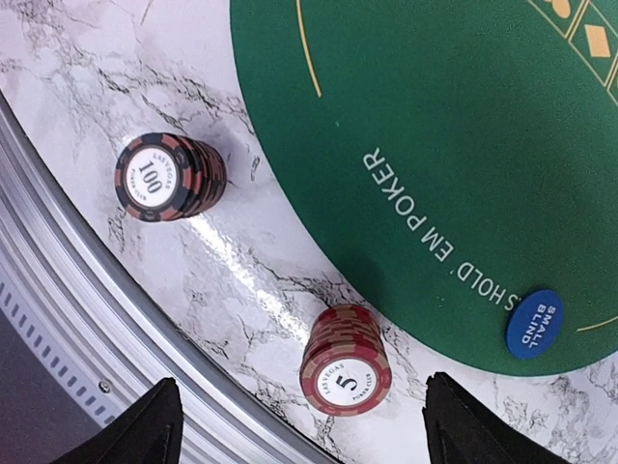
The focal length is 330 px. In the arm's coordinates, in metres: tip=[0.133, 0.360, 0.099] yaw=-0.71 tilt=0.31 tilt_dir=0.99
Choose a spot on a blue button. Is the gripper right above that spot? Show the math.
Blue button: at (535, 326)
Going straight down, the gripper lands at: (309, 302)
Offset right in the picture ≈ 0.146 m
Offset up in the picture ≈ -0.022 m
Picture right, in the arm's axes = (cos(yaw), sin(yaw)) = (cos(-0.71), sin(-0.71)) = (0.758, -0.652)
Picture up, in the arm's axes = (-sin(yaw), cos(yaw)) = (0.652, 0.758)
Move = offset right · picture right + offset up · picture up = 0.146 · (0.758, -0.652) + (-0.022) · (0.652, 0.758) = (0.096, -0.112) m
Goal = tip + move = (0.133, 0.360) + (0.096, -0.112) = (0.229, 0.248) m
Distance to move = √(0.096² + (-0.112)²) = 0.148 m
Lined up (within 0.02 m)? 0.148 ≥ 0.02, so no
